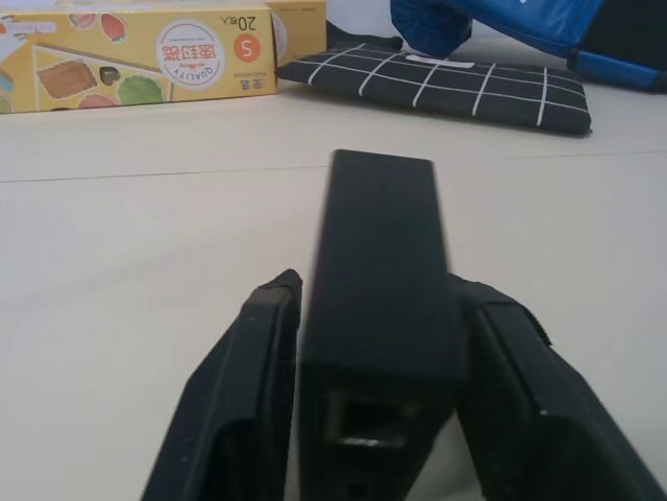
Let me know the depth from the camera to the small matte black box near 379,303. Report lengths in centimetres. Relative to the camera, the small matte black box near 379,303 sits at a depth of 7.1 centimetres.
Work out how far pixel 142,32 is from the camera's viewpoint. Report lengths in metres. The distance from the camera to pixel 142,32 is 0.277 metres.
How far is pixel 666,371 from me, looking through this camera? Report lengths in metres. The distance from the camera to pixel 666,371 is 0.109 metres.
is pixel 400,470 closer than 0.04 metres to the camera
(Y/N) N
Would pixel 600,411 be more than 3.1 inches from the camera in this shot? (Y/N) N
